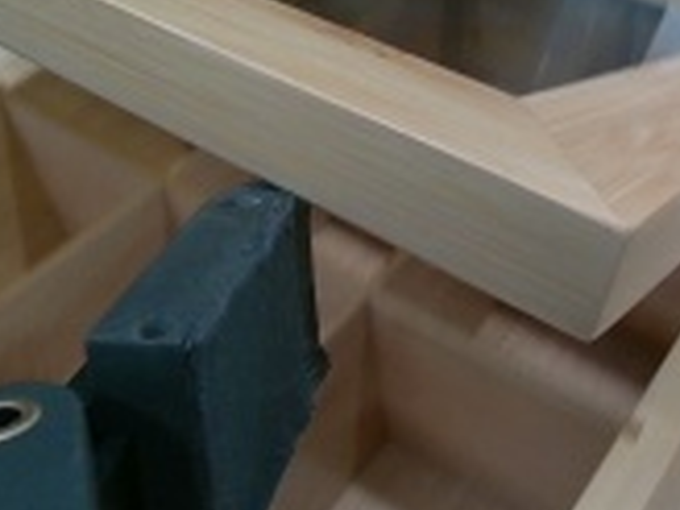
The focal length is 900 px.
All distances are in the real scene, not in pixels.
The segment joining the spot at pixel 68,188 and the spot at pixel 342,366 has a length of 11.6 cm.
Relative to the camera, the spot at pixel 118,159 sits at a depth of 27.2 cm.
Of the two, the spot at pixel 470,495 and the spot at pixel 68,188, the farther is the spot at pixel 68,188.
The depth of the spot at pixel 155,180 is 24.8 cm.
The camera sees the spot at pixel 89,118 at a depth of 27.9 cm.
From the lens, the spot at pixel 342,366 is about 22.5 cm away.
